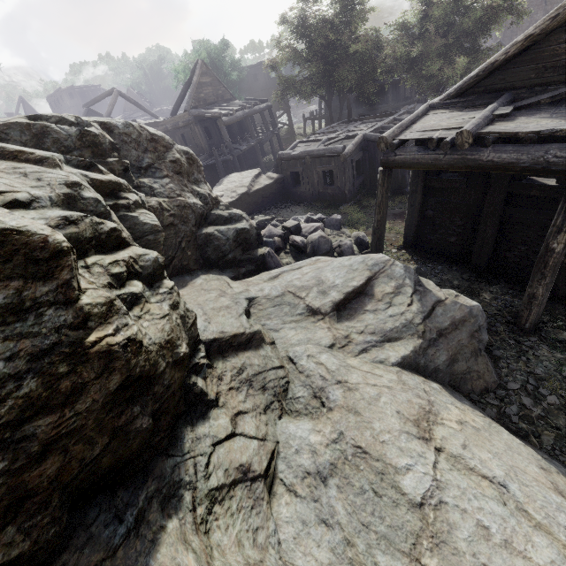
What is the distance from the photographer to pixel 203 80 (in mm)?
22469

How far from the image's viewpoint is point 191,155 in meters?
9.37

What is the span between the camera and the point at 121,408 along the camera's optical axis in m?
2.79

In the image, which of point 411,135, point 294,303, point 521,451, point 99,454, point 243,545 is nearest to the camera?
point 99,454

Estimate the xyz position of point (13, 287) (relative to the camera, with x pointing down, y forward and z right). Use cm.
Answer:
(4, 214, -204)

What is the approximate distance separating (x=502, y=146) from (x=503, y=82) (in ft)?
8.61

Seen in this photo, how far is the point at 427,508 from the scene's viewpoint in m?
3.47

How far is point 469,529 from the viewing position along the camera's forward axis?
3301 millimetres

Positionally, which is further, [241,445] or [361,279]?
[361,279]

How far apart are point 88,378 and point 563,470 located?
7.17 metres

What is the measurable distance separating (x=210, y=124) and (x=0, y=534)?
2573 centimetres

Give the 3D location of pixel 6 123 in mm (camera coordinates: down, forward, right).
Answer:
(-2926, 5188, -5066)

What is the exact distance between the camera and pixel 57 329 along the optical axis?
2.32m

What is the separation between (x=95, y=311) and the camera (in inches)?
101

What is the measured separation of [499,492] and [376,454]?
62.5 inches

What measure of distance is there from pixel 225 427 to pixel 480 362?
19.3 feet

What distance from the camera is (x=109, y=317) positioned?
2.70 meters

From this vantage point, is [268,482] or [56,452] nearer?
[56,452]

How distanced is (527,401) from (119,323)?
25.1ft

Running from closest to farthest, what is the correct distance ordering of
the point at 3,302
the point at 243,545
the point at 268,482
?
the point at 3,302
the point at 243,545
the point at 268,482

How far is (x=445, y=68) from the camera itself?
18969 mm

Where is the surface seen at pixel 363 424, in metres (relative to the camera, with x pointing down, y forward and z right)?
(2.17, 4.33, 1.24)
